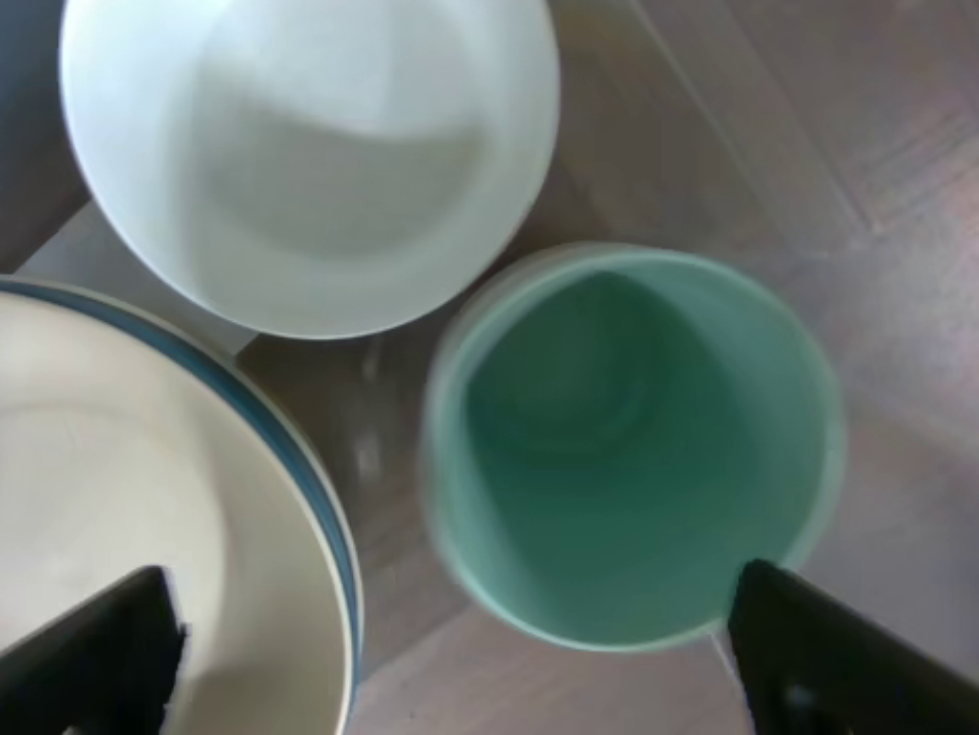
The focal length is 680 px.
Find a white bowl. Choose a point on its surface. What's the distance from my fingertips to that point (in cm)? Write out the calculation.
Where the fingertips would meet: pixel (456, 600), depth: about 9.5 cm
White bowl: pixel (314, 118), depth: about 20.8 cm
Forward = object depth - fingertip depth = 20.8 - 9.5 = 11.3 cm
Right of the fingertips: about -4.5 cm
Down from the fingertips: about -10.8 cm
Straight-line distance = sqrt(forward^2 + right^2 + down^2) = sqrt(11.3^2 + (-4.5)^2 + (-10.8)^2) = 16.3 cm
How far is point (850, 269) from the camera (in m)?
0.248
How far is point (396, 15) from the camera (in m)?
0.200
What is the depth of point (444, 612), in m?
0.274
